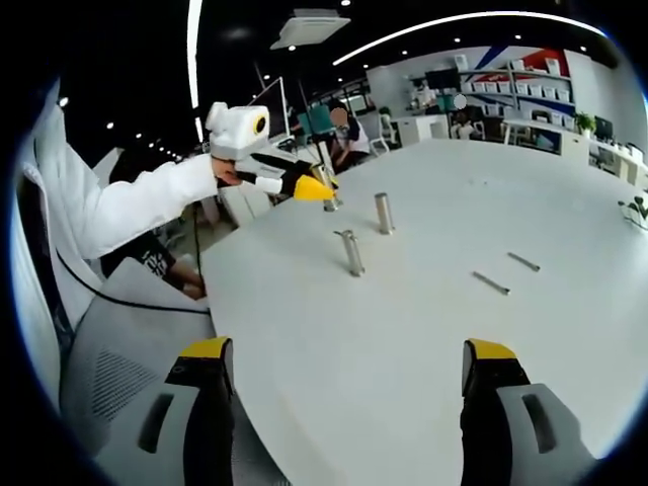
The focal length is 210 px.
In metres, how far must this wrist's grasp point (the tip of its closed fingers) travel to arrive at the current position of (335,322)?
0.101

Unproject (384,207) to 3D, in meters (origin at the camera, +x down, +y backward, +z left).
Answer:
(-0.061, -0.313, -0.071)

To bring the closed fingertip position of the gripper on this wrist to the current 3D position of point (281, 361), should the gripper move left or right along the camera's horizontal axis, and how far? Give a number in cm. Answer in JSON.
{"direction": "left", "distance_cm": 6.1}

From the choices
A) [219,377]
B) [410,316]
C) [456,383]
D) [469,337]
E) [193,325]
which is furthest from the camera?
[193,325]

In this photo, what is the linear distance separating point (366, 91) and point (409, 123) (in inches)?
119.24

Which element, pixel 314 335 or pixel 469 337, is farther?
pixel 314 335

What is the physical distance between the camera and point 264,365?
19.6 cm

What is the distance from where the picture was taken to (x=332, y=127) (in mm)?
1712

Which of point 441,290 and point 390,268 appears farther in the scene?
point 390,268

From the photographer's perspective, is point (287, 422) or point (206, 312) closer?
point (287, 422)

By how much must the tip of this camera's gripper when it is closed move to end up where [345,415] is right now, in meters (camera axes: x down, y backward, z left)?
(0.075, -0.011, -0.003)

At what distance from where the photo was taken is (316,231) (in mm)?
415

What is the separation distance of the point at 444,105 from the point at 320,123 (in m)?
2.790

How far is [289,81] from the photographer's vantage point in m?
1.586

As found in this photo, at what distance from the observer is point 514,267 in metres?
0.199

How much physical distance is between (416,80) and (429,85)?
163.6 cm

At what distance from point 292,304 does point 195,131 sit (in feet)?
16.839

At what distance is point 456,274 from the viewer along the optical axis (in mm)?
226

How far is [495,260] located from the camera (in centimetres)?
22.0

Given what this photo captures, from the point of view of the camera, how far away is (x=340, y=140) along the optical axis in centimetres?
223.1

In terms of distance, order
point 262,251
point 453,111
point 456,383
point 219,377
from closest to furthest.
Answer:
1. point 219,377
2. point 456,383
3. point 262,251
4. point 453,111

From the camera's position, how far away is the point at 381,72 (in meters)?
4.234

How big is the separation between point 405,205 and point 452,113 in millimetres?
4103

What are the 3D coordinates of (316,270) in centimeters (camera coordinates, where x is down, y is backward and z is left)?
(3.3, -31.0, 2.9)

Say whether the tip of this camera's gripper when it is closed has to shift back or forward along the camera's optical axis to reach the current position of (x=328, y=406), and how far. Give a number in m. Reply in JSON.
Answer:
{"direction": "forward", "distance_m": 0.021}

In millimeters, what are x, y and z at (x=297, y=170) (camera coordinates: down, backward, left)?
(-106, -278, 54)

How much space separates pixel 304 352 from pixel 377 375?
7.9 cm
